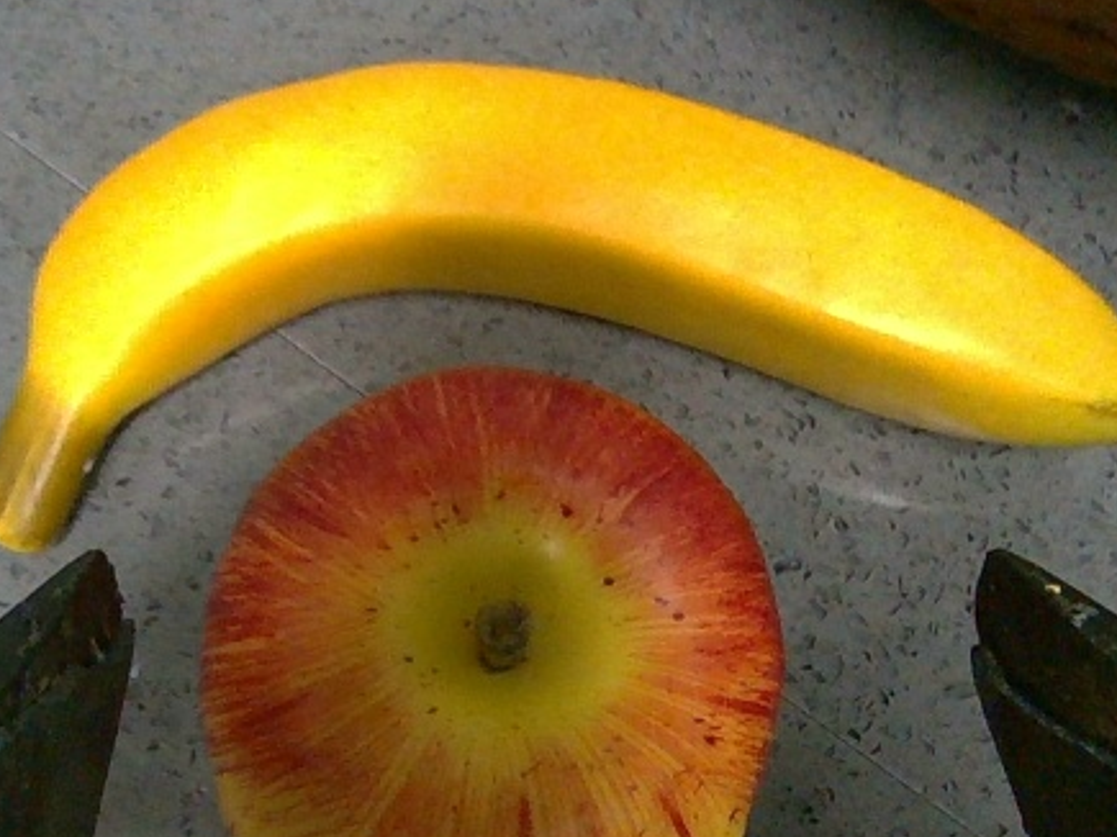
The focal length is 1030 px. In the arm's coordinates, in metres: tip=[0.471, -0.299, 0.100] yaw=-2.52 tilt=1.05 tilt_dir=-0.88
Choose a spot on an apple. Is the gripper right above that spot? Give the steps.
Apple: pixel (494, 658)
Spot straight below the gripper: (527, 593)
Error right in the picture ≈ -0.003 m
Error up in the picture ≈ -0.006 m
Picture right, in the arm's axes = (cos(yaw), sin(yaw)) = (cos(-2.52), sin(-2.52)) = (-0.813, -0.582)
Picture up, in the arm's axes = (-sin(yaw), cos(yaw)) = (0.582, -0.813)
Move = error right × picture right + error up × picture up = -0.003 × (-0.813, -0.582) + (-0.006) × (0.582, -0.813) = (-0.001, 0.007) m
Target = tip + move = (0.471, -0.299) + (-0.001, 0.007) = (0.470, -0.292) m
Distance to move = √((-0.001)² + 0.007²) = 0.007 m
Lined up (within 0.02 m)? 0.007 < 0.02, so yes
